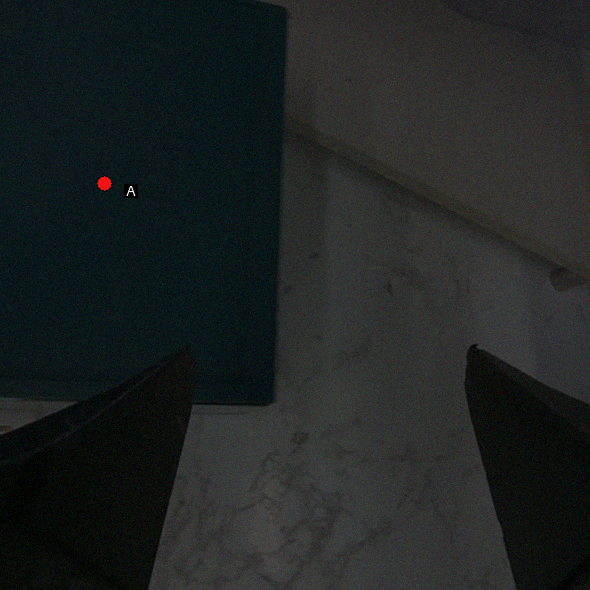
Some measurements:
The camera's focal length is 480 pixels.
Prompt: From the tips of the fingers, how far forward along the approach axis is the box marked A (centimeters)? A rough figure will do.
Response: 11 cm.

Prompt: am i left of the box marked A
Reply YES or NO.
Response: NO.

